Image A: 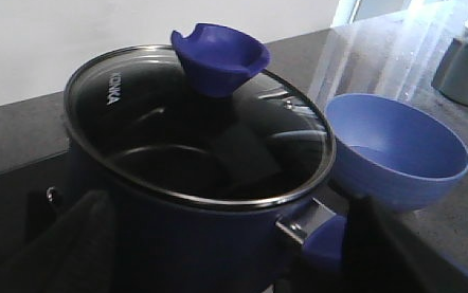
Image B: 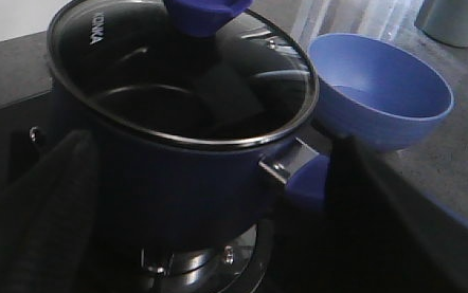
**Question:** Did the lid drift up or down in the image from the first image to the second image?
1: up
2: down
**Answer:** 1: up

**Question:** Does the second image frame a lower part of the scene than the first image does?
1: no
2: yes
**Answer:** 2: yes

